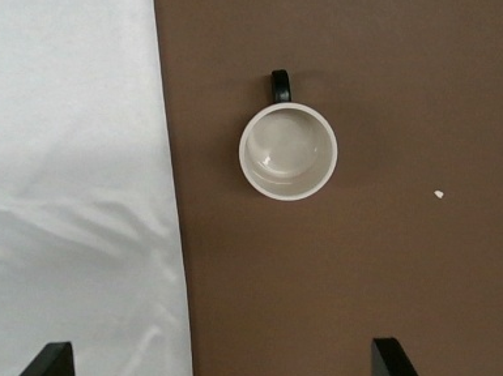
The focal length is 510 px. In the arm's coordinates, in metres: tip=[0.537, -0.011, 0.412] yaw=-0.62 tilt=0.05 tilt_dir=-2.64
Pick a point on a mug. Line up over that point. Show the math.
Mug: at (288, 141)
Where the gripper would land: (252, 161)
Offset right in the picture ≈ 0.040 m
Offset up in the picture ≈ 0.020 m
Picture right, in the arm's axes = (cos(yaw), sin(yaw)) = (cos(-0.62), sin(-0.62)) = (0.814, -0.581)
Picture up, in the arm's axes = (-sin(yaw), cos(yaw)) = (0.581, 0.814)
Move = offset right × picture right + offset up × picture up = 0.040 × (0.814, -0.581) + 0.020 × (0.581, 0.814) = (0.044, -0.007) m
New position = tip + move = (0.537, -0.011) + (0.044, -0.007) = (0.581, -0.018) m
Distance to move = √(0.044² + (-0.007)²) = 0.045 m
Lined up before the move (within 0.02 m)? 0.045 ≥ 0.02, so no
